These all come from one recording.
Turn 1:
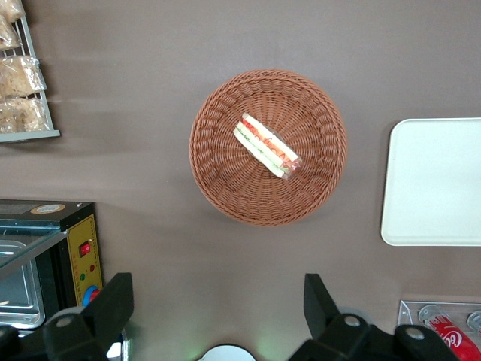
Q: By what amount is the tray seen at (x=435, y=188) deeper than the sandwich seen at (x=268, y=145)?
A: 9.5 centimeters.
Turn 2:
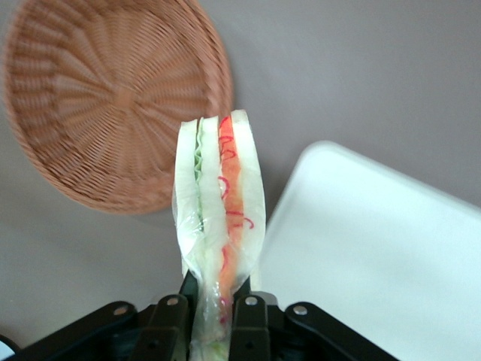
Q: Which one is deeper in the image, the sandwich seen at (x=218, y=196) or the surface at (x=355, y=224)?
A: The surface at (x=355, y=224).
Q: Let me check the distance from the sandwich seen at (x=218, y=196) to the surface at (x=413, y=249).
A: 35.6 centimeters.
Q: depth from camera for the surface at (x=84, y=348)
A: 9.2 centimeters.
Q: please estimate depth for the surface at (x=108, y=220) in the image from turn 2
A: 44.3 centimeters.
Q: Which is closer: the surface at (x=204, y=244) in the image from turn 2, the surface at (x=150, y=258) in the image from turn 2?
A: The surface at (x=204, y=244) in the image from turn 2.
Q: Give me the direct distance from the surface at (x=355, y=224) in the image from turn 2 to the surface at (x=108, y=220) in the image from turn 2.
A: 36.4 centimeters.
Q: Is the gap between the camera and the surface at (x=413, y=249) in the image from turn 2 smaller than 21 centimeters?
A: No.
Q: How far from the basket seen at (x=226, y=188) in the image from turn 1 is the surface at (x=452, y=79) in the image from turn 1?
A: 48.0 centimeters.
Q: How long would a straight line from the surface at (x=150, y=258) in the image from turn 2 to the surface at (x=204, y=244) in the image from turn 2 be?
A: 34.5 centimeters.
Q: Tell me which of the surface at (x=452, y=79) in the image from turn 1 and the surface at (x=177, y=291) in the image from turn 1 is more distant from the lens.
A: The surface at (x=177, y=291) in the image from turn 1.
